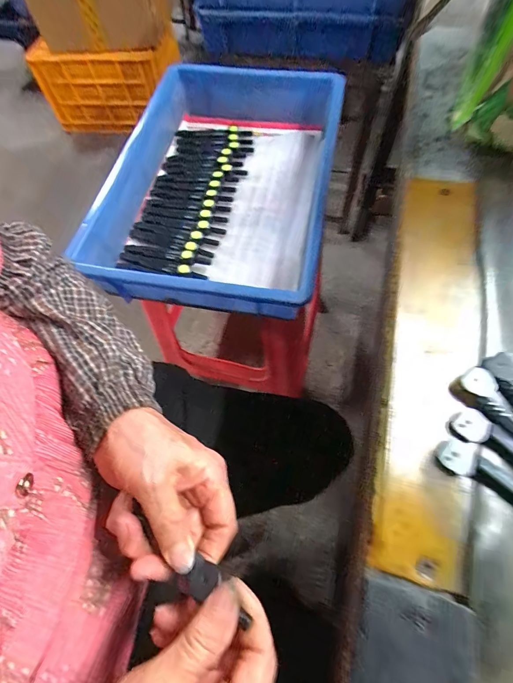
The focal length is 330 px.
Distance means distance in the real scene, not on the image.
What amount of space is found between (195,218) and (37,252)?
0.240 metres

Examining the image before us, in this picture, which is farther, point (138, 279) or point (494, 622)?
point (138, 279)

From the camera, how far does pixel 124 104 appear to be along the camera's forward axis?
1436mm

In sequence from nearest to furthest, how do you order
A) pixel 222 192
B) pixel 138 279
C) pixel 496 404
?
1. pixel 496 404
2. pixel 138 279
3. pixel 222 192

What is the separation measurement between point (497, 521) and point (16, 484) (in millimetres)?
254

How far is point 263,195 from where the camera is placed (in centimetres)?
52.1

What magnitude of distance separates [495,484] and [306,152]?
573 mm

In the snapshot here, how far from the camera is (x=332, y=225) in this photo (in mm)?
1115

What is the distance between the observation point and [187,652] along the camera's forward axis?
0.167 meters

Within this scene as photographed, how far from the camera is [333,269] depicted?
100.5cm

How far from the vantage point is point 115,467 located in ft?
0.722

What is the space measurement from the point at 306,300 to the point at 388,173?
89.6 cm

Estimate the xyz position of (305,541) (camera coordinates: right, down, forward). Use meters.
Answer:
(0.106, 0.434, 0.717)

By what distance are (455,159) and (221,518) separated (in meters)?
0.367

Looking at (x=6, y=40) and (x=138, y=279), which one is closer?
(x=138, y=279)

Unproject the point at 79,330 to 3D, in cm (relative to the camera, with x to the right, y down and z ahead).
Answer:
(-14.1, -0.9, 26.3)

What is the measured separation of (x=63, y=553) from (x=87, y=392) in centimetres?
10.1

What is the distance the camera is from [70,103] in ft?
4.850

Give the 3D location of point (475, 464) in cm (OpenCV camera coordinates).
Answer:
(11.7, 6.6, 17.7)

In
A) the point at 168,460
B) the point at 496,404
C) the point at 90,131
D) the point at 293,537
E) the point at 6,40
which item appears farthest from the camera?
the point at 6,40

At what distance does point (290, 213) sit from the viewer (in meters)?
0.485

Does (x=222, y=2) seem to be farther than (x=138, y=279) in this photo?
Yes

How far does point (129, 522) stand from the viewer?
213 mm
